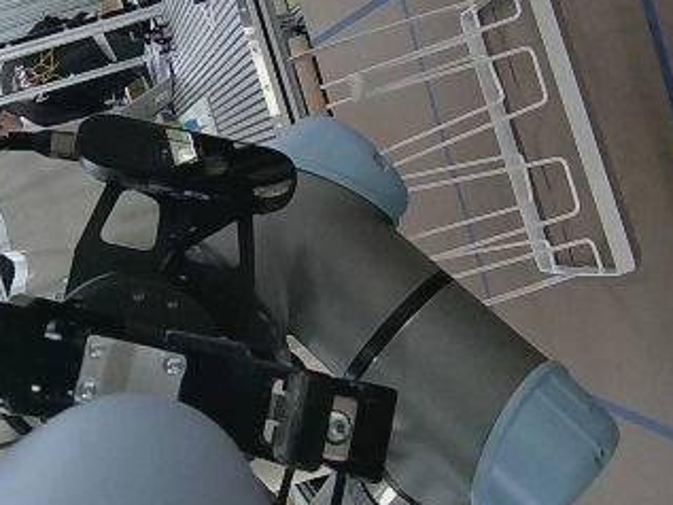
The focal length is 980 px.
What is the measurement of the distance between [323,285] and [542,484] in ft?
0.441

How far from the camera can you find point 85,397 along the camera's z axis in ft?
0.903

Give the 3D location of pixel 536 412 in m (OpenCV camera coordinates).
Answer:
(0.091, 0.073, 0.467)

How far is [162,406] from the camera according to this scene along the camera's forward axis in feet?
0.658

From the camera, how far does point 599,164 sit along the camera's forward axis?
718mm

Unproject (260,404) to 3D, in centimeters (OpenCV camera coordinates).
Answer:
(-2.2, 4.3, 27.6)

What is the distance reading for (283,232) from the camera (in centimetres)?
47.9

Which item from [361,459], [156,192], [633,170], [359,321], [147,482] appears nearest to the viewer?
[147,482]

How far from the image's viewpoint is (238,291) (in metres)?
0.388

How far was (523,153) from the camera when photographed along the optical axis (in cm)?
83.9

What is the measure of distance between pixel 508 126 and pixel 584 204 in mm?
113

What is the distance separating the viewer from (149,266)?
1.243 feet

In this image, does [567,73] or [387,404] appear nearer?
[387,404]

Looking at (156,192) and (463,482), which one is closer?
(156,192)

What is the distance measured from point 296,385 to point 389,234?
0.769 ft

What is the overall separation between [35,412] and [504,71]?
2.014 feet

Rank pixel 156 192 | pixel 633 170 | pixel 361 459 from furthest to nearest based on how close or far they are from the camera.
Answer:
pixel 633 170, pixel 156 192, pixel 361 459

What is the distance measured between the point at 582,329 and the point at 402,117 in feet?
1.169

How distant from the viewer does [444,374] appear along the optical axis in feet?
1.543

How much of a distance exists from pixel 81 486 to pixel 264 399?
0.121m

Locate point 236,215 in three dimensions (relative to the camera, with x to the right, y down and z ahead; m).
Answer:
(-0.040, -0.015, 0.389)

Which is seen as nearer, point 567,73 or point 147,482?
point 147,482

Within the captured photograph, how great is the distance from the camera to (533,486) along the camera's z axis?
46.4cm
